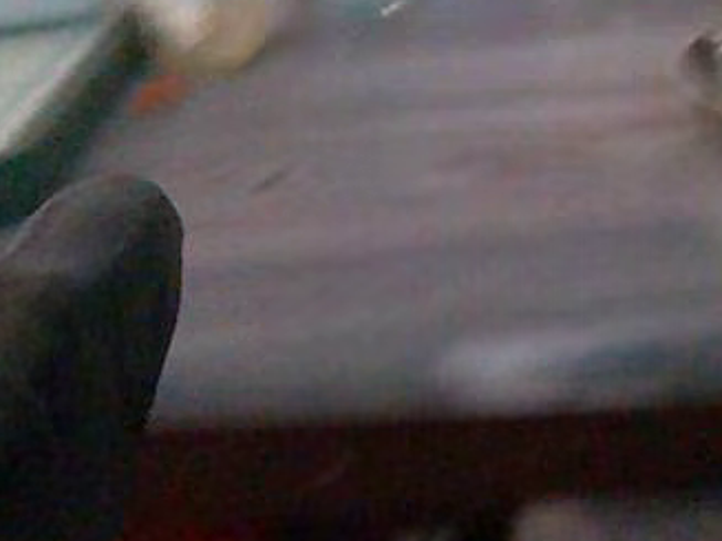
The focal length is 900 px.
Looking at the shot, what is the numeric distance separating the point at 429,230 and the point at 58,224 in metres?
0.20

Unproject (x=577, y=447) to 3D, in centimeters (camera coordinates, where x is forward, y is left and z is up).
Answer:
(23.8, -5.7, -4.6)

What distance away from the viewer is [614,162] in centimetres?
31.4

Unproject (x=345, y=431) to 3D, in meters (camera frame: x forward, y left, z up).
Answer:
(0.233, 0.003, -0.040)

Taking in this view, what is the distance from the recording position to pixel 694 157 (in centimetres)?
31.3

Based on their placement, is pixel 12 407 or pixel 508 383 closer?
pixel 12 407

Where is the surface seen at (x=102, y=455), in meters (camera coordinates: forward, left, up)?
(0.079, 0.022, -0.015)

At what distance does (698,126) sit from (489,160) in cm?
8.5

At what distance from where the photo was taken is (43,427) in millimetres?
67

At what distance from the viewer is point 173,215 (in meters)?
0.10

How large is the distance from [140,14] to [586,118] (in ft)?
0.72

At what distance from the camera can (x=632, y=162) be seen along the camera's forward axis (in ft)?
1.03

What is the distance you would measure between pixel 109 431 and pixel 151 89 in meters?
0.34

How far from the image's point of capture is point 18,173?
11.65 inches

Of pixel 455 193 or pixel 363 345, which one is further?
pixel 455 193

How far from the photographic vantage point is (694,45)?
1.137 ft

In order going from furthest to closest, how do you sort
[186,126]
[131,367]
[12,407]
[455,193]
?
[186,126] → [455,193] → [131,367] → [12,407]

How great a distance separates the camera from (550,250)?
0.27 m

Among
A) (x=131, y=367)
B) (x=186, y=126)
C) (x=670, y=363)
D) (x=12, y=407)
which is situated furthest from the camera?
(x=186, y=126)

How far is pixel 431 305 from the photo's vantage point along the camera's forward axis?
0.810 feet

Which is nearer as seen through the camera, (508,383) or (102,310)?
(102,310)

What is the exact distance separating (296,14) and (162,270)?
0.43 m
